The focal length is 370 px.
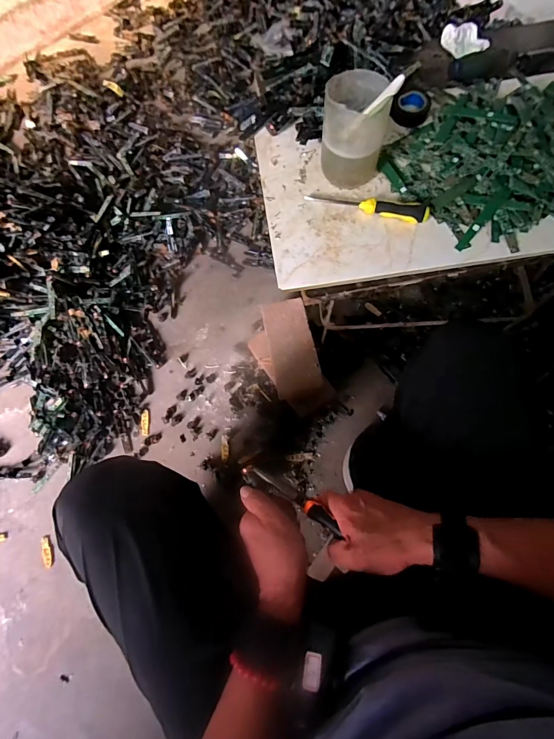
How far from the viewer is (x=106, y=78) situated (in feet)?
3.55

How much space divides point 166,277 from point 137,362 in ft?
0.78

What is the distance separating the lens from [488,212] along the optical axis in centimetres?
45.9

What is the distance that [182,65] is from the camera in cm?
111.1

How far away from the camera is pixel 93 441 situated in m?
0.81

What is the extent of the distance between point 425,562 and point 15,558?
827mm

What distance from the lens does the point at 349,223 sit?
0.47m

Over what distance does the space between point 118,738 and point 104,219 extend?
108.8 cm

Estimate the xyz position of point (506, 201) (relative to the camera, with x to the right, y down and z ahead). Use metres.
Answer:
(0.284, -0.207, 0.454)

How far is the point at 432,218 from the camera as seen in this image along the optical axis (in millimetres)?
469

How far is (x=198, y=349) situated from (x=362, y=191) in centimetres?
54.2

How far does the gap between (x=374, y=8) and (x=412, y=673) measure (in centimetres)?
153.2

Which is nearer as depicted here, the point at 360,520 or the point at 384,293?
the point at 360,520

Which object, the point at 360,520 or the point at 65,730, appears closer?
the point at 360,520

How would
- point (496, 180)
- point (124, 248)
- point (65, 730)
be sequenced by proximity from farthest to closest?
point (124, 248)
point (65, 730)
point (496, 180)

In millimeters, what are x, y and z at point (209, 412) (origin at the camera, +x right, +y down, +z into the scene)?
(-156, 100, 846)

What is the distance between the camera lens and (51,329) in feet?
2.83

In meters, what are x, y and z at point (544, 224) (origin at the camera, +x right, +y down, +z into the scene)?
(0.337, -0.182, 0.461)

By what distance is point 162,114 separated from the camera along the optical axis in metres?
1.07

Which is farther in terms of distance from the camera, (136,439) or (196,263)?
(196,263)

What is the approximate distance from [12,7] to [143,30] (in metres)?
0.35

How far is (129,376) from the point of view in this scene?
2.826 ft

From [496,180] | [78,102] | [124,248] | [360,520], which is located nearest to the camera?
[360,520]
